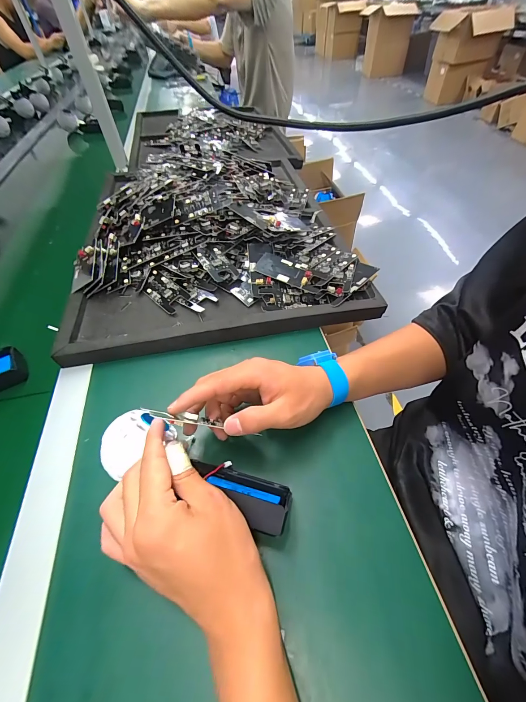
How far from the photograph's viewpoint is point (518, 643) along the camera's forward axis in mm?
237

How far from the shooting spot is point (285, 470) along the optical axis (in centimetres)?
30.0

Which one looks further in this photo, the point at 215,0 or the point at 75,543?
the point at 215,0

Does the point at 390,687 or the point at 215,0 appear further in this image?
the point at 215,0

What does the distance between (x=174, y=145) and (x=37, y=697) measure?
0.998 metres

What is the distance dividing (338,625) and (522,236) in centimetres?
38.9

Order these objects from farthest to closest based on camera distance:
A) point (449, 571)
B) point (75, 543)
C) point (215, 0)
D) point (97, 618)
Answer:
point (215, 0), point (449, 571), point (75, 543), point (97, 618)

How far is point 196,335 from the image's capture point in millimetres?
378

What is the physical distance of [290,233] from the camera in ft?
1.584

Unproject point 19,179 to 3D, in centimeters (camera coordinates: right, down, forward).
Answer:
(-94.8, -66.9, 117.1)

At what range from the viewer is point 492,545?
30.7 cm

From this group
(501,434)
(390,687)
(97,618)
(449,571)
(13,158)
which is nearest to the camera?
(390,687)

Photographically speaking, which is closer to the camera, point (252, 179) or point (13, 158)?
point (252, 179)

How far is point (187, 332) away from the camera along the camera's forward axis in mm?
376

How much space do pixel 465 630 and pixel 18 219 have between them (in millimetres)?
1797

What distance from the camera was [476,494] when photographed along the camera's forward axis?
0.335 m

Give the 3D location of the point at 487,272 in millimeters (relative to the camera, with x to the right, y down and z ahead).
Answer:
(244, -86, 327)

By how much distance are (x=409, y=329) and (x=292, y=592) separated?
0.982 feet

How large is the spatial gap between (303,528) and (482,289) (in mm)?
312

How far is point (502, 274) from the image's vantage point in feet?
1.054

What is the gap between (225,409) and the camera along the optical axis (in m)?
0.314

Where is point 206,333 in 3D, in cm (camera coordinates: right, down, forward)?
(-7.1, -2.2, 37.9)

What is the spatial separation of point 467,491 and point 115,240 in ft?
2.005
